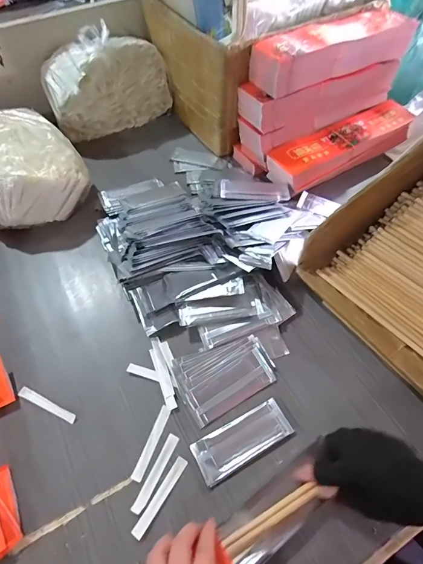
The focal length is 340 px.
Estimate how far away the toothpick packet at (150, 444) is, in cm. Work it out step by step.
Edges: (167, 408), (134, 481)
Actual size ≈ 10.3 cm
Apparent size = sqrt((167 - 134)^2 + (481 - 408)^2) = 80 px
Distance = focal length * actual size / apparent size = 340 * 10.3 / 80 = 43.8 cm
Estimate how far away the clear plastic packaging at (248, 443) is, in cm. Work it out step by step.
Edges: (198, 468), (283, 414)
Actual size ≈ 12.9 cm
Apparent size = sqrt((283 - 198)^2 + (468 - 414)^2) = 101 px
Distance = focal length * actual size / apparent size = 340 * 12.9 / 101 = 43.4 cm
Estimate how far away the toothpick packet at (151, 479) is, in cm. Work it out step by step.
Edges: (175, 436), (135, 514)
Actual size ≈ 10.8 cm
Apparent size = sqrt((175 - 135)^2 + (514 - 436)^2) = 88 px
Distance = focal length * actual size / apparent size = 340 * 10.8 / 88 = 41.7 cm
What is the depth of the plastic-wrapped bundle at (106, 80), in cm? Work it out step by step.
Edges: (49, 103), (163, 58)
Actual size ≈ 26.5 cm
Apparent size = sqrt((163 - 49)^2 + (103 - 58)^2) = 123 px
Distance = focal length * actual size / apparent size = 340 * 26.5 / 123 = 73.3 cm
